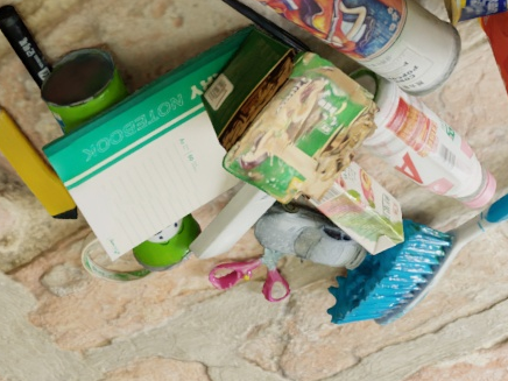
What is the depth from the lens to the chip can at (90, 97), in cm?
98.5
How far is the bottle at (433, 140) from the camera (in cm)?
99.1
